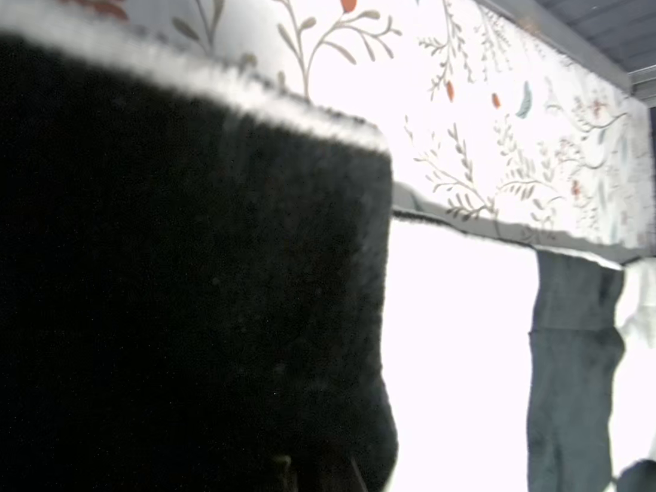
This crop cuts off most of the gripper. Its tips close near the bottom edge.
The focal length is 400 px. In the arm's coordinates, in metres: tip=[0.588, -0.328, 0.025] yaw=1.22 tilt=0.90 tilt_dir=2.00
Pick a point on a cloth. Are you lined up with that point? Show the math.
Cloth: at (540, 391)
Going straight down, the gripper lands at: (294, 470)
Error right in the image ~ 0.156 m
Error up in the image ~ -0.006 m, after correcting for the viewing angle (in raw pixels, the point is above the landing spot)
Image right, in the arm's axes = (cos(yaw), sin(yaw)) = (cos(1.22), sin(1.22)) = (0.344, 0.939)
Image up, in the arm's axes = (-sin(yaw), cos(yaw)) = (-0.939, 0.344)
Move = error right * image right + error up * image up = 0.156 * (0.344, 0.939) + (-0.006) * (-0.939, 0.344) = (0.059, 0.144) m
Goal = tip + move = (0.588, -0.328) + (0.059, 0.144) = (0.647, -0.184) m
Distance to move = sqrt(0.059**2 + 0.144**2) = 0.156 m
Lined up (within 0.02 m)? 0.156 >= 0.02, so no
